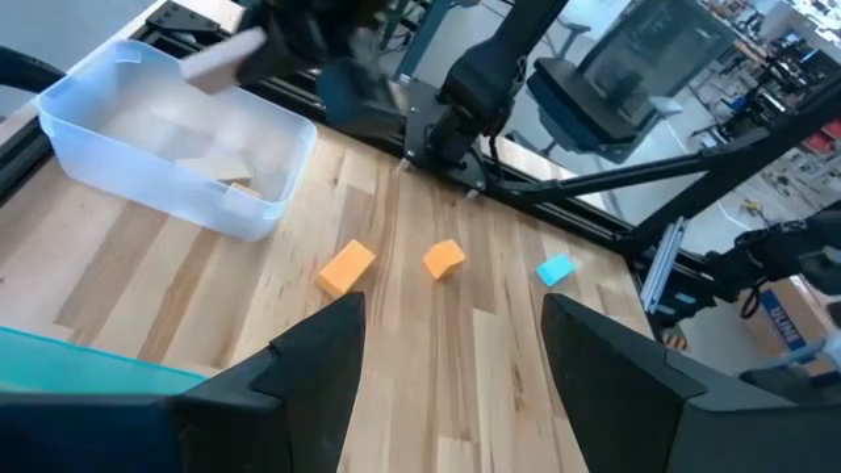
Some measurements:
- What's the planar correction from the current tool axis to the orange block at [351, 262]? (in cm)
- 8.0 centimeters left; 10.3 centimeters down.
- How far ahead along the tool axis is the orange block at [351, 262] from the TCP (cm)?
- 27.9 centimeters.
